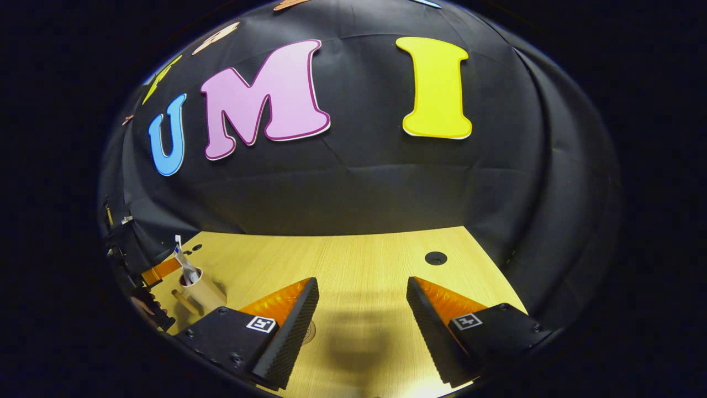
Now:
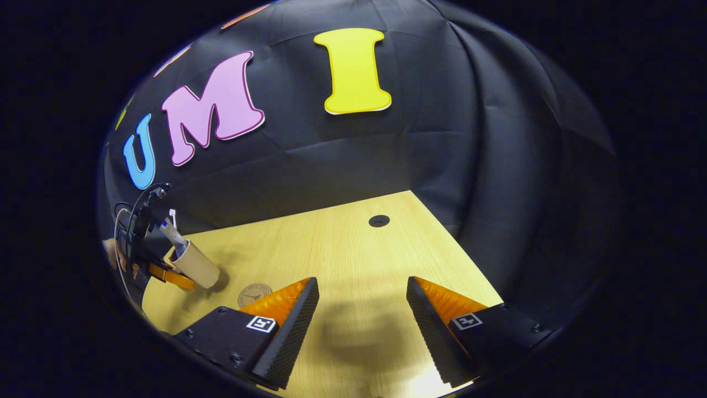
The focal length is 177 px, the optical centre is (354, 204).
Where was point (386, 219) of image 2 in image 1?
[444, 257]
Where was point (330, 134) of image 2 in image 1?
[401, 157]
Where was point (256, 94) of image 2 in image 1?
[321, 93]
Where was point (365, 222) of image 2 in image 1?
[421, 258]
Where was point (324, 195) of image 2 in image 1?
[378, 221]
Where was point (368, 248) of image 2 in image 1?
hidden
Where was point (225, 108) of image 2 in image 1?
[282, 102]
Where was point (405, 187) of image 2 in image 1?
[459, 222]
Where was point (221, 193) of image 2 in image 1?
[258, 200]
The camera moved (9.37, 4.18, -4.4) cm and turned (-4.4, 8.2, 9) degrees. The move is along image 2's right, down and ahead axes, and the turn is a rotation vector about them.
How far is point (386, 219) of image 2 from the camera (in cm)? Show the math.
Match in image 1: (444, 257)
Lens distortion: too large to triangulate
Depth ≈ 45.1 cm
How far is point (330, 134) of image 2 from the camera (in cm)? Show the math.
Match in image 1: (401, 157)
Lens distortion: too large to triangulate
Depth ≈ 42.6 cm
